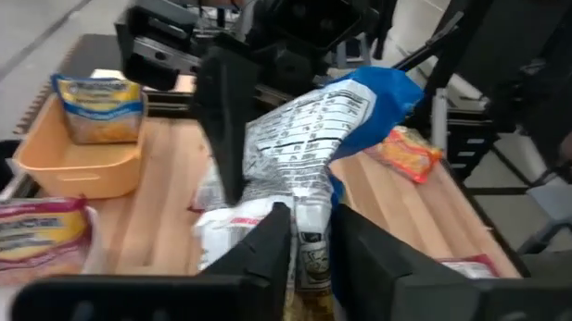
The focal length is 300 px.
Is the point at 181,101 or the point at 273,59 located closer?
the point at 273,59

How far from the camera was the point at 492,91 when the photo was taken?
769 mm

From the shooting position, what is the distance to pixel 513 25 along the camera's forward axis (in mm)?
2232

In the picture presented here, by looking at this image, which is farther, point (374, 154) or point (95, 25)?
point (95, 25)

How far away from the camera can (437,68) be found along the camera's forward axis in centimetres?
62.5

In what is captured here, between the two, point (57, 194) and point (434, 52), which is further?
point (434, 52)

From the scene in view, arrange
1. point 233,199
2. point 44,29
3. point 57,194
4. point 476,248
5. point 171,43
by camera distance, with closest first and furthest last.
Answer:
1. point 233,199
2. point 171,43
3. point 57,194
4. point 476,248
5. point 44,29

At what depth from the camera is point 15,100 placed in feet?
6.489

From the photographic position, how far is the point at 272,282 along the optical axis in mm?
55

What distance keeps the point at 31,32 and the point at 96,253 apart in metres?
3.372

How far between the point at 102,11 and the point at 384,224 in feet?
12.910

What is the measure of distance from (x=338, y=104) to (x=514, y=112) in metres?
0.835

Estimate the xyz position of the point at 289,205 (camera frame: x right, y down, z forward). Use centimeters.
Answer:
(0.1, 1.6, 10.4)

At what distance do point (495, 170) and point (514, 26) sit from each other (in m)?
1.102

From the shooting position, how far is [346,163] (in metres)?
0.601

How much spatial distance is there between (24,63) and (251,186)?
3.051 meters

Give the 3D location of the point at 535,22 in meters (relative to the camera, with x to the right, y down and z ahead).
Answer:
(1.718, -0.952, 2.048)

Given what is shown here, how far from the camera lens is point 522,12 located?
7.108 ft

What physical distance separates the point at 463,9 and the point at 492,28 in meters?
2.446

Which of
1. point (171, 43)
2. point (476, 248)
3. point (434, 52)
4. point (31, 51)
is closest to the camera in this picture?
point (171, 43)

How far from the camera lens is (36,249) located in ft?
1.049

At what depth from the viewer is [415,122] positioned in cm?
71.1

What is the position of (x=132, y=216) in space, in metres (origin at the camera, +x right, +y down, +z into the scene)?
(-0.227, 0.082, 0.441)
